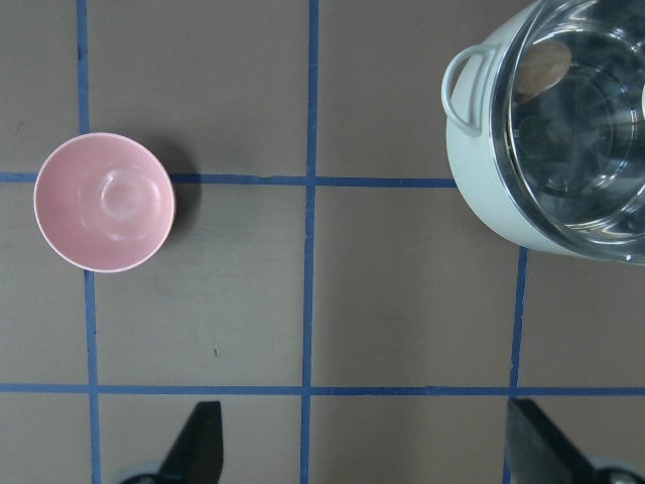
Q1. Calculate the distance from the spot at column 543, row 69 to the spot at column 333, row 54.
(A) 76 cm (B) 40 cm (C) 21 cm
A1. C

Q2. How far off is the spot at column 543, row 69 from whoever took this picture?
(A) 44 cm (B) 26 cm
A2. A

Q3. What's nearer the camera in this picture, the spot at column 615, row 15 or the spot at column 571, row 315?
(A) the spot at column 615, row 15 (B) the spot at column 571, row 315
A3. A

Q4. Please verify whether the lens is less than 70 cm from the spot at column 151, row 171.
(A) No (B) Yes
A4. B

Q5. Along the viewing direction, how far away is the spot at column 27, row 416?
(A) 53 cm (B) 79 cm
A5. A

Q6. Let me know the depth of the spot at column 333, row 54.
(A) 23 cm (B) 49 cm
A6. B

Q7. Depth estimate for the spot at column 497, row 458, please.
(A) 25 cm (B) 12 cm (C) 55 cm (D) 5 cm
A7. C

